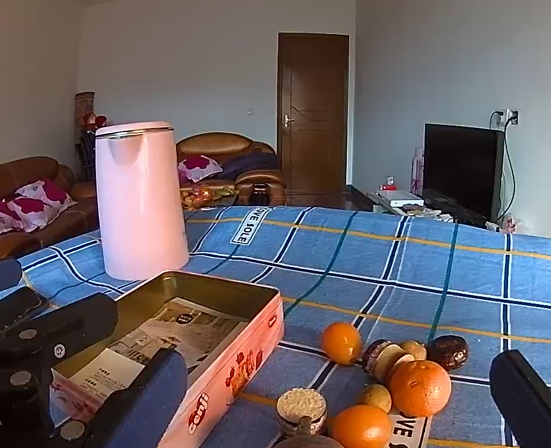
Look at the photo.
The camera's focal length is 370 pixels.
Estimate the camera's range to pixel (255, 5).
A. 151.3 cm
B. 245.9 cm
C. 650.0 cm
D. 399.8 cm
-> D
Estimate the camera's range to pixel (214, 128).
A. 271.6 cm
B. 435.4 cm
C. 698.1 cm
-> B
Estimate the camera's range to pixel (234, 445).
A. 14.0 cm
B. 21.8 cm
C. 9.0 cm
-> B
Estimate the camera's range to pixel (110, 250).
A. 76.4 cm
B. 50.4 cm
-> B
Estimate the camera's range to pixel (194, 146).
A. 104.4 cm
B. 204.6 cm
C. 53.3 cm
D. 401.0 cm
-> D
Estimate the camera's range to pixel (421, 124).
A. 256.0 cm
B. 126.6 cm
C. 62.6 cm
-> A
